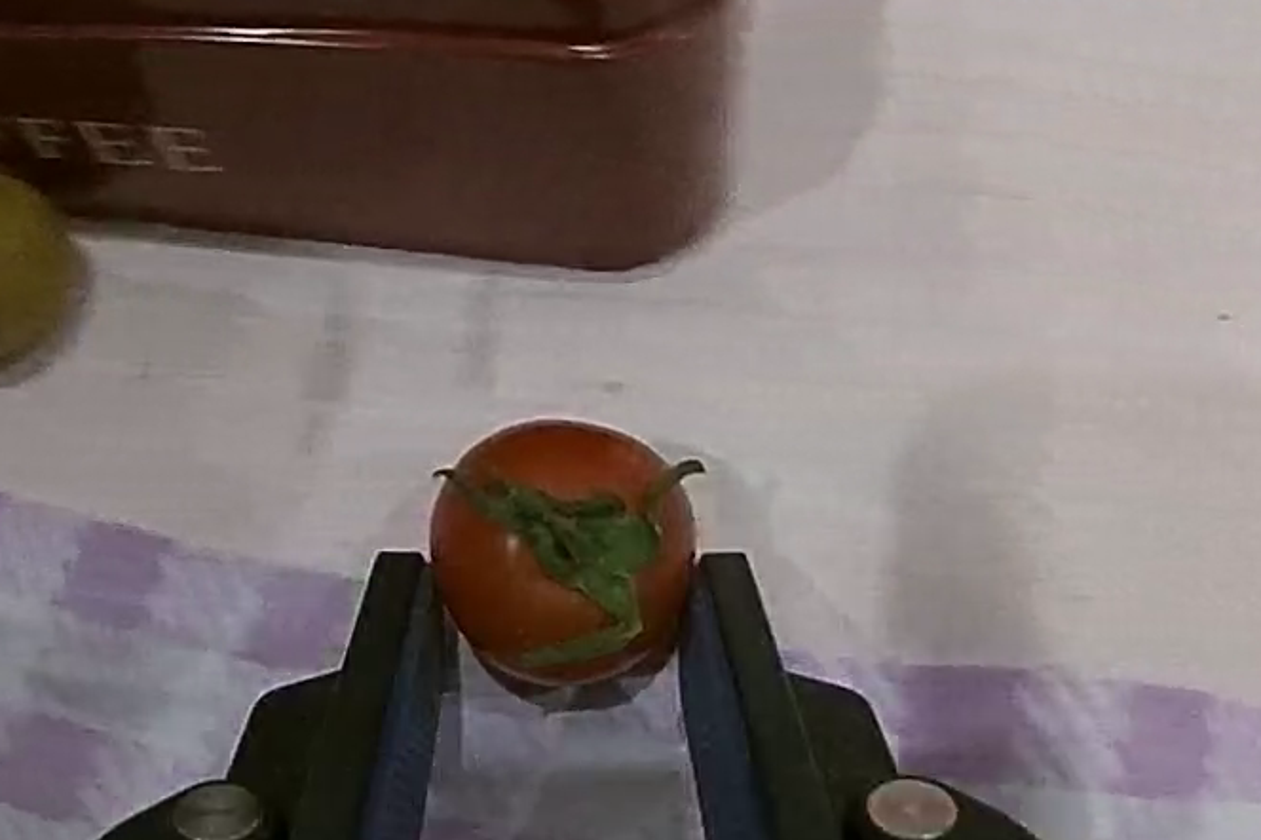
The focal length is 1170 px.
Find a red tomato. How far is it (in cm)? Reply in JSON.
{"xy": [561, 567], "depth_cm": 10.7}
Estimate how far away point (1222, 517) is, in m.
0.128
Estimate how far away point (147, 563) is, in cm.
13.7
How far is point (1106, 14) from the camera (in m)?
0.165
